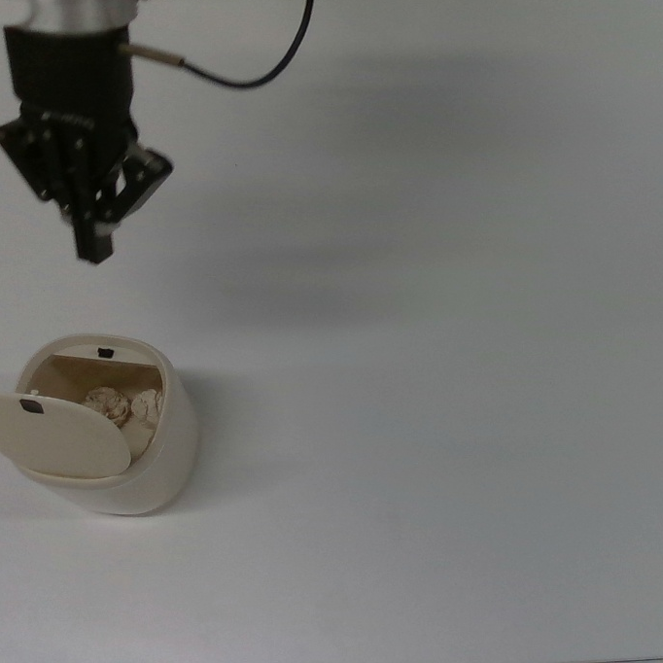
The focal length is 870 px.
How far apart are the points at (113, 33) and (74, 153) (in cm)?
8.2
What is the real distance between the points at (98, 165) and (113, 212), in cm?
3.4
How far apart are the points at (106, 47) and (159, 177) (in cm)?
9.1
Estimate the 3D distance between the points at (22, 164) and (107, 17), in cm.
14.7
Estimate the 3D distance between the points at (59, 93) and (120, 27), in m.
0.063
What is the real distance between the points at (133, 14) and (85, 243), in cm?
17.4
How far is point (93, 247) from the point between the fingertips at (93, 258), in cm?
1.8
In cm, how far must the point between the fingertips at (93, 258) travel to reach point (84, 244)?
2.0
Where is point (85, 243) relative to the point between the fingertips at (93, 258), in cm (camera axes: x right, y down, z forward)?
0.2, -0.9, -2.1
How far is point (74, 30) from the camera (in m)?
0.520
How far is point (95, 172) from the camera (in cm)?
58.4
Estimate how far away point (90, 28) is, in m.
0.523
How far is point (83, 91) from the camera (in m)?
0.536
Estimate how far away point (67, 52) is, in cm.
51.8
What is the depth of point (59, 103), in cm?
53.5
